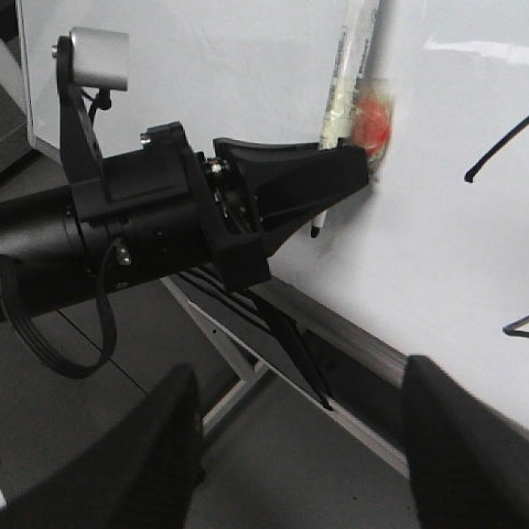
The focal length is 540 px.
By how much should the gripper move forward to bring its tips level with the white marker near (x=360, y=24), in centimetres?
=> The white marker near (x=360, y=24) is 17.8 cm ahead.
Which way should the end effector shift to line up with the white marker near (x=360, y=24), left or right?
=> Pretty sure it's right.
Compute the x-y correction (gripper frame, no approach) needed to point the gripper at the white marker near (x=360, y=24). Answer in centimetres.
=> The gripper should go 3.0 cm to the right and 8.2 cm up.
